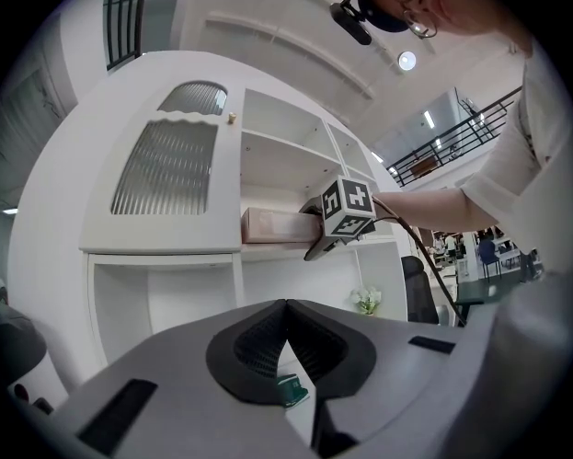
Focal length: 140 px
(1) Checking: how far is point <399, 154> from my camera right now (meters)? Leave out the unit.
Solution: 4.141
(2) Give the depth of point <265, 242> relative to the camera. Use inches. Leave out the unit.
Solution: 10.0
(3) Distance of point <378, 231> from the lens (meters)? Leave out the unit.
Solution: 0.609
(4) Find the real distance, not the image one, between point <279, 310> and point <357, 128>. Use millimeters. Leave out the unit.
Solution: 6069
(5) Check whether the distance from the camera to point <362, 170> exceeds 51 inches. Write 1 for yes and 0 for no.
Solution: 0
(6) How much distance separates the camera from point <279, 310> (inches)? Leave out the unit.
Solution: 3.7
